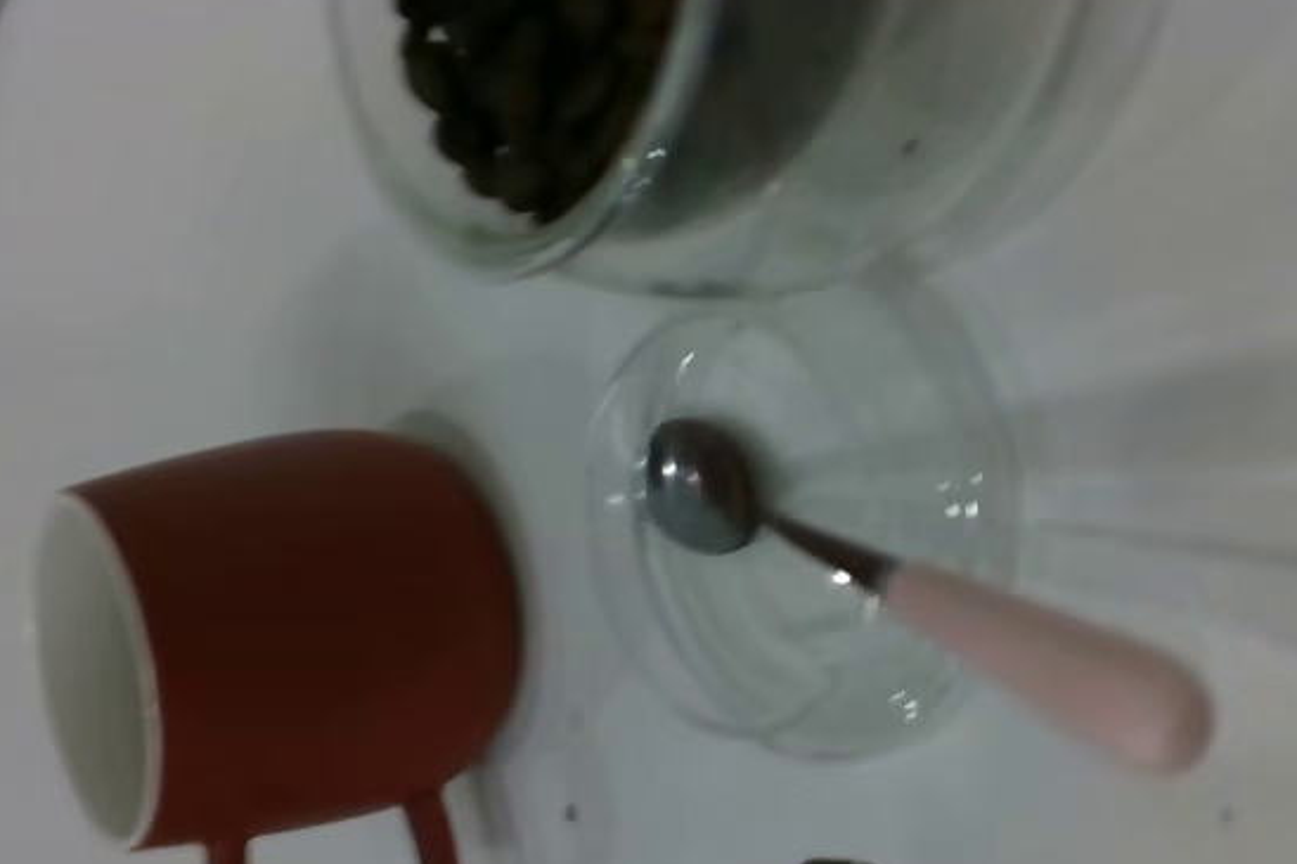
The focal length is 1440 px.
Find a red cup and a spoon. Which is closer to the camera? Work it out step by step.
Red cup: pixel (278, 616), depth ≈ 29.8 cm
Spoon: pixel (1099, 685), depth ≈ 16.8 cm
Compare the depths: 16.8 < 29.8
Closer: spoon
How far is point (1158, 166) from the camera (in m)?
0.203
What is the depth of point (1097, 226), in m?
0.212
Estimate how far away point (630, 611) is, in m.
0.309
